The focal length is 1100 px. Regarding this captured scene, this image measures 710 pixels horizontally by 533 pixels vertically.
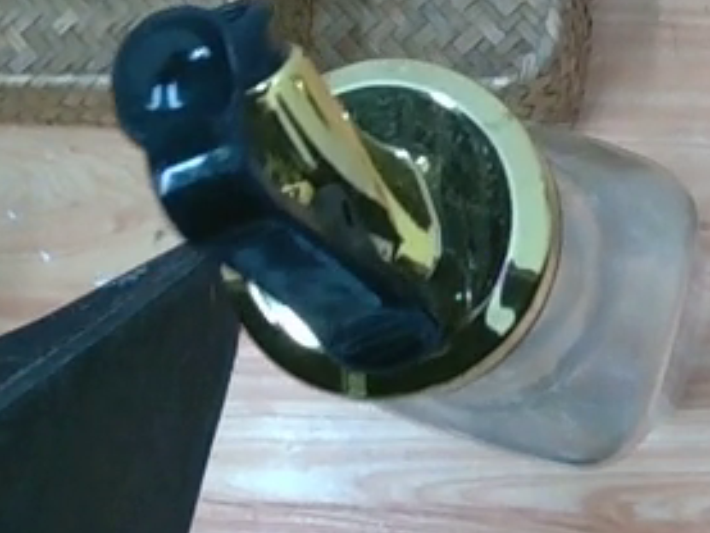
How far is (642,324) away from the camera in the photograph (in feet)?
0.549

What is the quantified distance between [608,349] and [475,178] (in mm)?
63

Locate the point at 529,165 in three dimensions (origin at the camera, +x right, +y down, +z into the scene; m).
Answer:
(0.018, -0.010, 0.109)

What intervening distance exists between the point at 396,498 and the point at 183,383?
0.818ft

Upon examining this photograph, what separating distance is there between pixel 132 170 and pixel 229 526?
13.0 centimetres

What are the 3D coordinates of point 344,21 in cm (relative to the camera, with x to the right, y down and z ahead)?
(-0.3, -8.8, 39.7)

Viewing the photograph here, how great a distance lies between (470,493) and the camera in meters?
0.369

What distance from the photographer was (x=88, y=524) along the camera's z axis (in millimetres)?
113

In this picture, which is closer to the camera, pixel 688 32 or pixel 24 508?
pixel 24 508

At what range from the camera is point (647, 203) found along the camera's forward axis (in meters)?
0.171

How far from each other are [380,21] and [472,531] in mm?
177

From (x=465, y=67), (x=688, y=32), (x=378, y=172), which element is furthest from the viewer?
(x=465, y=67)

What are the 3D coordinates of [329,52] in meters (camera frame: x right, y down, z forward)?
(-0.008, -0.077, 0.396)

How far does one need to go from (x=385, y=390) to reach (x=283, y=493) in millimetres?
290

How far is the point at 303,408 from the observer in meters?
0.389

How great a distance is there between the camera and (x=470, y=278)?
0.106 meters

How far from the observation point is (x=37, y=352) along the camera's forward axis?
0.361 feet

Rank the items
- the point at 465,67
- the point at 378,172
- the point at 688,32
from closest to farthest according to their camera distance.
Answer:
the point at 378,172, the point at 688,32, the point at 465,67

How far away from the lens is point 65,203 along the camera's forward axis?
0.425 m

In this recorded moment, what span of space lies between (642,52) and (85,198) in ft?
0.680

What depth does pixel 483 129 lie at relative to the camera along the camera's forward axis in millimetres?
109
